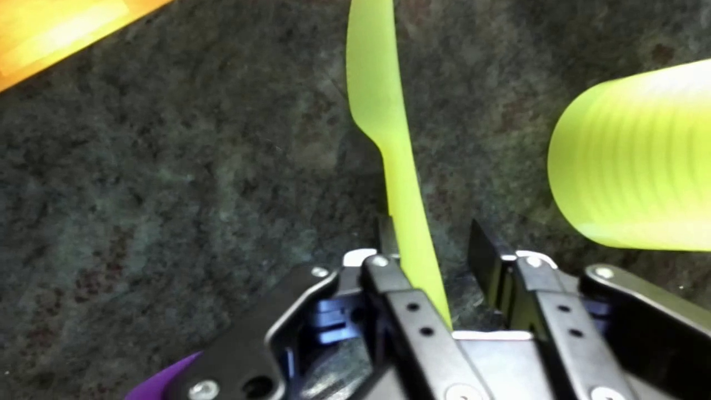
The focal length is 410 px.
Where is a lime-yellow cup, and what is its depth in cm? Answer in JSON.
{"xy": [630, 140], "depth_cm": 14.2}
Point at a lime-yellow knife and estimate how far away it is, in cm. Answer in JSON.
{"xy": [376, 101], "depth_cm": 17.0}
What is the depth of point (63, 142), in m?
0.158
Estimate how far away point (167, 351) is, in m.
0.164
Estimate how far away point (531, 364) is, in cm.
8.7
